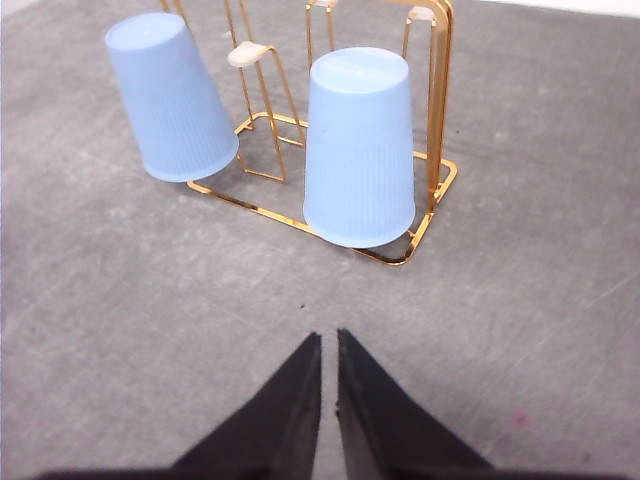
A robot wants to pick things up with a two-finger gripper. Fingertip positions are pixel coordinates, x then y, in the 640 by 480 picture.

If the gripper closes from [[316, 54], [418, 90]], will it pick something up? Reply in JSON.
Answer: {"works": false, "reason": "slips"}

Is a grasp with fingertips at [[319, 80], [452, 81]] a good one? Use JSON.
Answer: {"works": false, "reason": "slips"}

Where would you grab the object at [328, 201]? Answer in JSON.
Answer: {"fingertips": [[299, 101], [425, 138]]}

